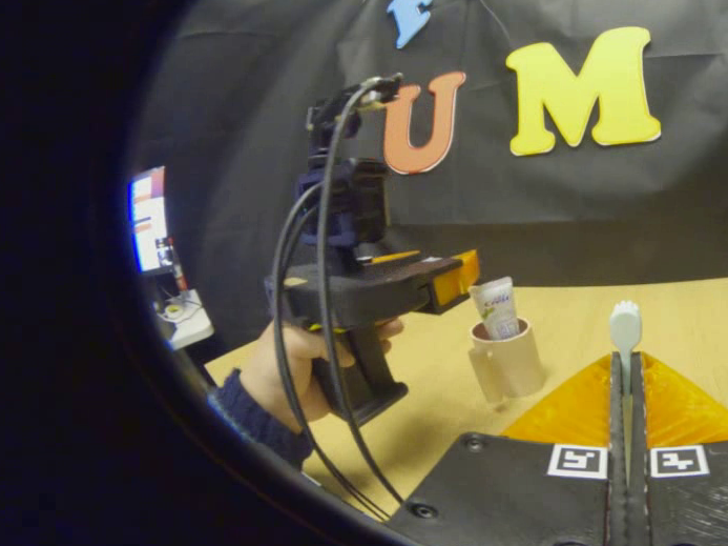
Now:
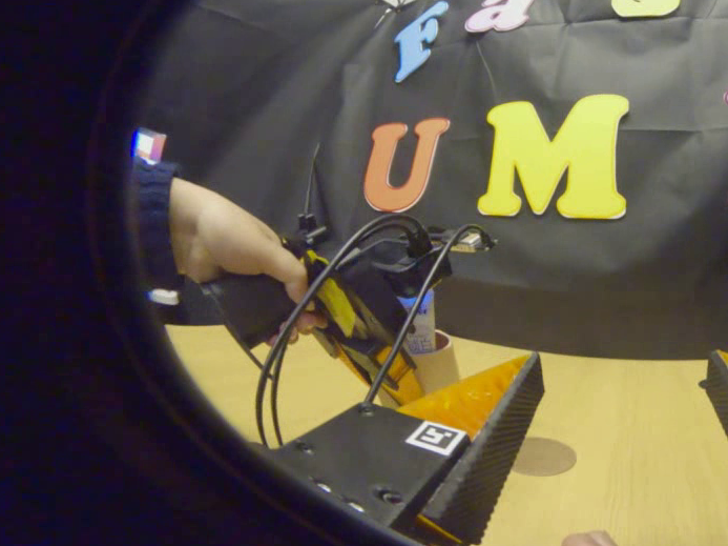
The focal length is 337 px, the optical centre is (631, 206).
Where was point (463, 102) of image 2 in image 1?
[476, 54]
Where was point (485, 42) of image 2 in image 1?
out of view
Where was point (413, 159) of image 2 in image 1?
[433, 116]
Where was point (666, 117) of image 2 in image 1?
[687, 43]
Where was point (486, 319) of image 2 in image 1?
[537, 259]
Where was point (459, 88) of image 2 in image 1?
[469, 42]
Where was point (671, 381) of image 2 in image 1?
[724, 297]
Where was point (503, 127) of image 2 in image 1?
[525, 69]
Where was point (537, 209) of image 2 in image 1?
[572, 142]
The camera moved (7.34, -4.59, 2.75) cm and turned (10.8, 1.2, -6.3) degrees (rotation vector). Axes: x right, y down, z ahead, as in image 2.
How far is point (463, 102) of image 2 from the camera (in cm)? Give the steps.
Same point in image 1: (476, 54)
Lens distortion: too large to triangulate
Depth ~ 82.6 cm
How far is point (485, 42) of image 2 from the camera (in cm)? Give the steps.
Same point in image 1: out of view, so can't triangulate
Depth ~ 85.5 cm
